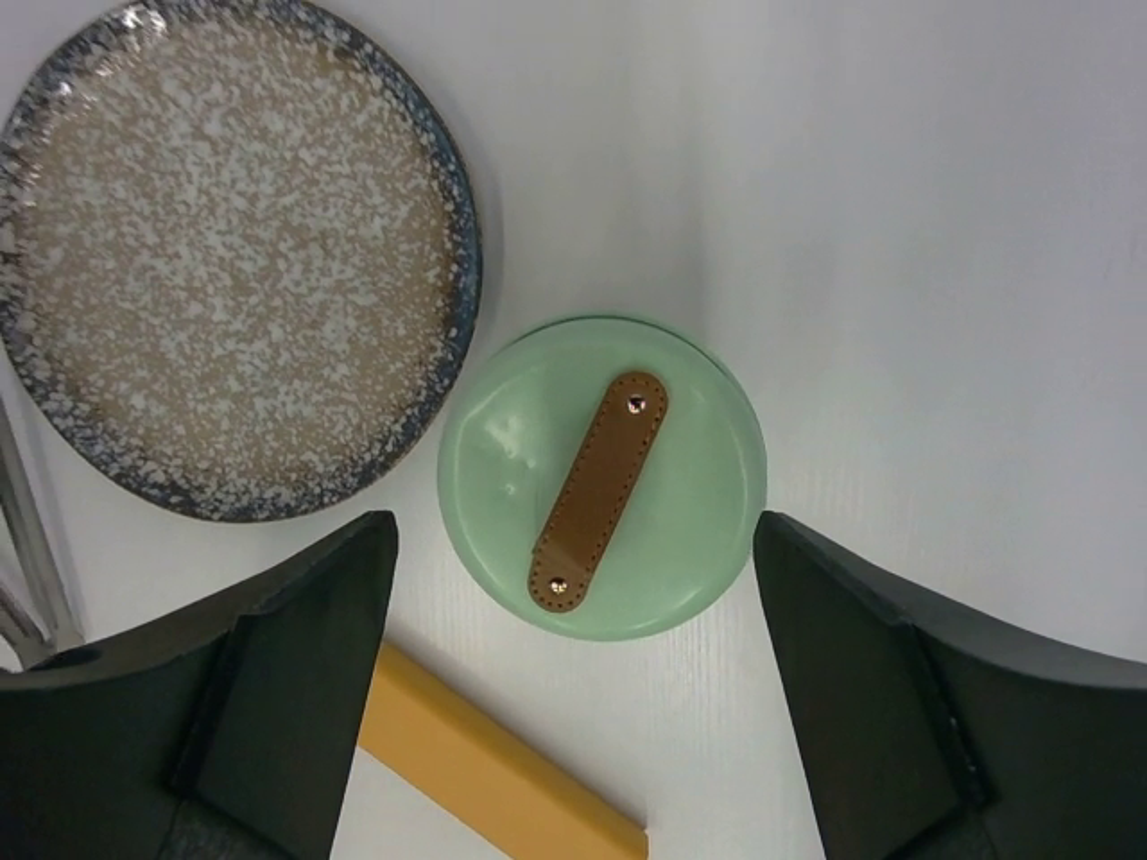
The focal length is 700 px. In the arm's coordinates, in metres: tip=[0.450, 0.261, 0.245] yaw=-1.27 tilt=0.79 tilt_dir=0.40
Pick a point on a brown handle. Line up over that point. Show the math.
Brown handle: pixel (570, 545)
Spot straight below the gripper: (594, 488)
Offset right in the image ≈ -0.007 m
Offset up in the image ≈ -0.017 m
Image right, in the arm's axes = (cos(yaw), sin(yaw)) = (cos(-1.27), sin(-1.27)) = (0.296, -0.955)
Image up, in the arm's axes = (-sin(yaw), cos(yaw)) = (0.955, 0.296)
Move = offset right · image right + offset up · image up = -0.007 · (0.296, -0.955) + (-0.017) · (0.955, 0.296) = (-0.018, 0.002) m
Goal = tip + move = (0.450, 0.261) + (-0.018, 0.002) = (0.432, 0.263) m
Distance to move = √((-0.018)² + 0.002²) = 0.018 m
Lined up before moving (within 0.02 m)? 0.018 < 0.02, so yes
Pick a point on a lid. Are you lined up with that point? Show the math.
Lid: pixel (524, 412)
Spot straight below the gripper: (594, 488)
Offset right in the image ≈ -0.024 m
Offset up in the image ≈ 0.021 m
Image right, in the arm's axes = (cos(yaw), sin(yaw)) = (cos(-1.27), sin(-1.27)) = (0.296, -0.955)
Image up, in the arm's axes = (-sin(yaw), cos(yaw)) = (0.955, 0.296)
Move = offset right · image right + offset up · image up = -0.024 · (0.296, -0.955) + 0.021 · (0.955, 0.296) = (0.013, 0.029) m
Goal = tip + move = (0.450, 0.261) + (0.013, 0.029) = (0.463, 0.290) m
Distance to move = √(0.013² + 0.029²) = 0.032 m
Lined up (within 0.02 m)? 0.032 ≥ 0.02, so no
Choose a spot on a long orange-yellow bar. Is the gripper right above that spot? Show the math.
Long orange-yellow bar: pixel (423, 730)
Spot straight below the gripper: (594, 488)
Offset right in the image ≈ -0.109 m
Offset up in the image ≈ -0.161 m
Image right, in the arm's axes = (cos(yaw), sin(yaw)) = (cos(-1.27), sin(-1.27)) = (0.296, -0.955)
Image up, in the arm's axes = (-sin(yaw), cos(yaw)) = (0.955, 0.296)
Move = offset right · image right + offset up · image up = -0.109 · (0.296, -0.955) + (-0.161) · (0.955, 0.296) = (-0.186, 0.056) m
Goal = tip + move = (0.450, 0.261) + (-0.186, 0.056) = (0.264, 0.317) m
Distance to move = √((-0.186)² + 0.056²) = 0.194 m
Lined up (within 0.02 m)? 0.194 ≥ 0.02, so no
